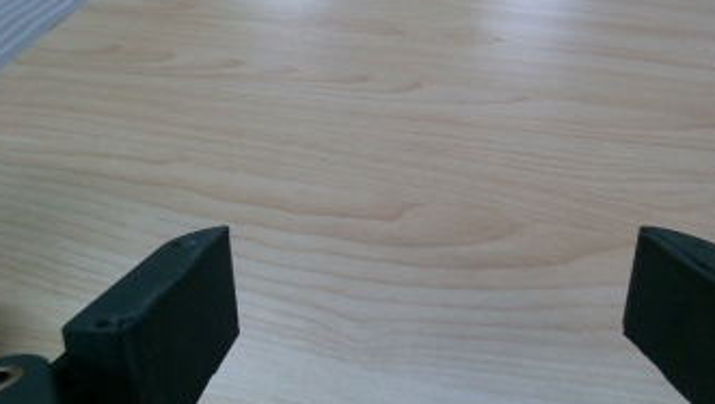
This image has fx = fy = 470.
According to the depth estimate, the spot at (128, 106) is 292 millimeters from the camera.
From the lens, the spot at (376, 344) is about 184 millimeters away.
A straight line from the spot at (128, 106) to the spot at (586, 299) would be 272 millimeters long.
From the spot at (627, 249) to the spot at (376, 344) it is 122 millimeters.
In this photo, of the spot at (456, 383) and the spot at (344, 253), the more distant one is the spot at (344, 253).
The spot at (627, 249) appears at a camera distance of 204 millimeters.
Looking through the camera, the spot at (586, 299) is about 190 millimeters away.
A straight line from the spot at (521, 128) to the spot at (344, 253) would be 127 millimeters long.
